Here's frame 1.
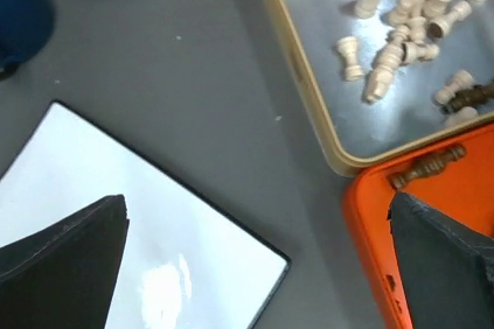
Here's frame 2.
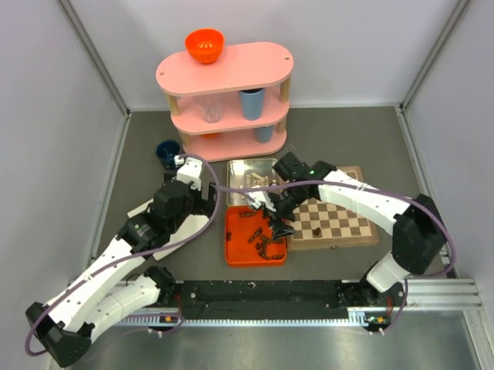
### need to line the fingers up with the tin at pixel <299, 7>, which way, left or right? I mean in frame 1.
right

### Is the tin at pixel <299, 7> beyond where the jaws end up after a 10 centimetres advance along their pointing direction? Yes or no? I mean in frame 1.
yes

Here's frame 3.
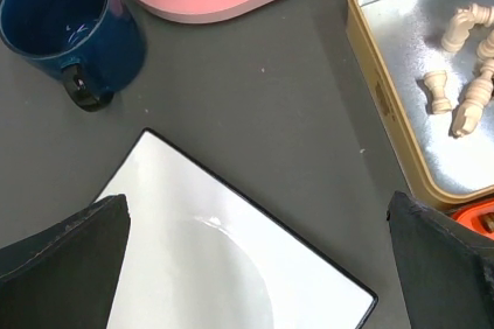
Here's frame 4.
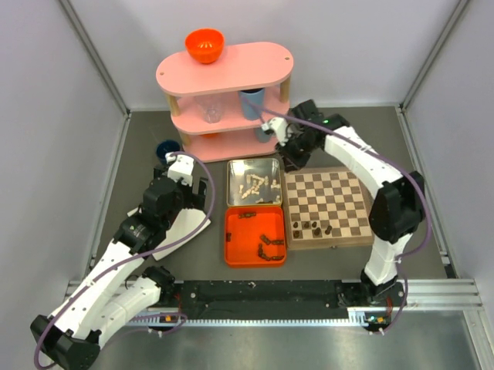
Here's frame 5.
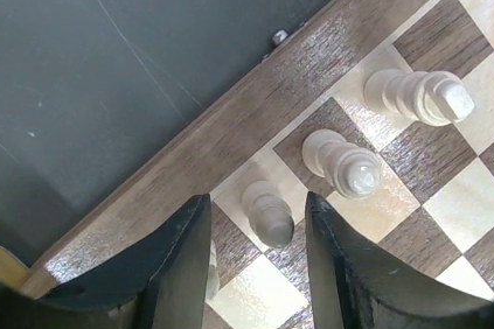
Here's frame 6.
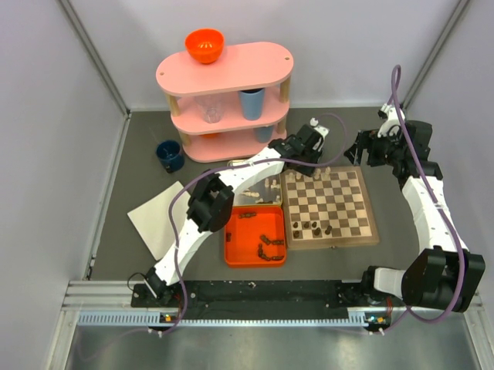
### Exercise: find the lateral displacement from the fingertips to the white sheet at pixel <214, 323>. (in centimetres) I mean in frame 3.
2.9 centimetres left

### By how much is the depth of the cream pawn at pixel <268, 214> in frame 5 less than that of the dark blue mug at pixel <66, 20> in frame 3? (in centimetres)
23.5 centimetres

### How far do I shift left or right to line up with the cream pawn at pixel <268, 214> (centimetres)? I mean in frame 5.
0.4 centimetres right

